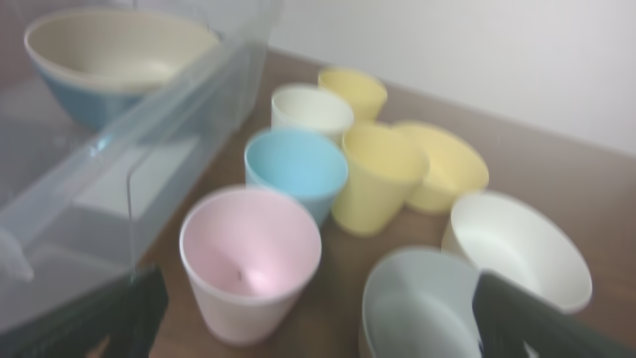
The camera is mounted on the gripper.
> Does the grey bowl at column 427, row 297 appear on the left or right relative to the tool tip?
right
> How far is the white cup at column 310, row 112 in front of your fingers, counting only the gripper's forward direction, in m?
0.255
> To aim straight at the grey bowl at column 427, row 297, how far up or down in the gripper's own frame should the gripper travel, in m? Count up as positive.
-0.127
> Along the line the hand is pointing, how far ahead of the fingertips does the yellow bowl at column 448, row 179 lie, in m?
0.289
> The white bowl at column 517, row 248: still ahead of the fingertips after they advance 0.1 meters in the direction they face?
Yep
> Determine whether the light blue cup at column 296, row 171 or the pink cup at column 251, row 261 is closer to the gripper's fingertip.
pink cup
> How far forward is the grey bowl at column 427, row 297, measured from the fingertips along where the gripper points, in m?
0.126
